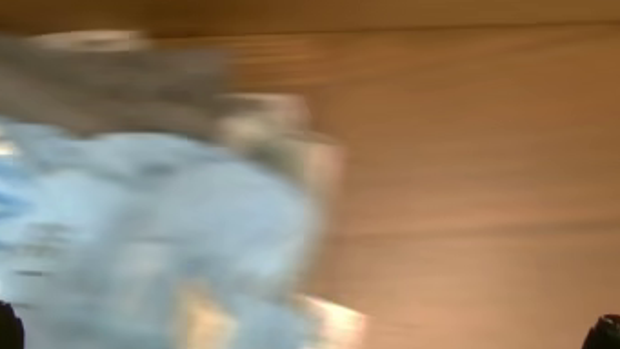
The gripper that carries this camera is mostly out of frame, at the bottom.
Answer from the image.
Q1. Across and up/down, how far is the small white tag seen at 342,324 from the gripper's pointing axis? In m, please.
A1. 0.025 to the right and 0.226 down

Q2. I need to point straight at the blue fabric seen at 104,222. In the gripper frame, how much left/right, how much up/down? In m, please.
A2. 0.103 to the left and 0.106 down

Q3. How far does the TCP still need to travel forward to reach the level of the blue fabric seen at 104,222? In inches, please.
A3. 7.1

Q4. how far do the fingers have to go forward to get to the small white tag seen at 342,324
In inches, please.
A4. 9.1

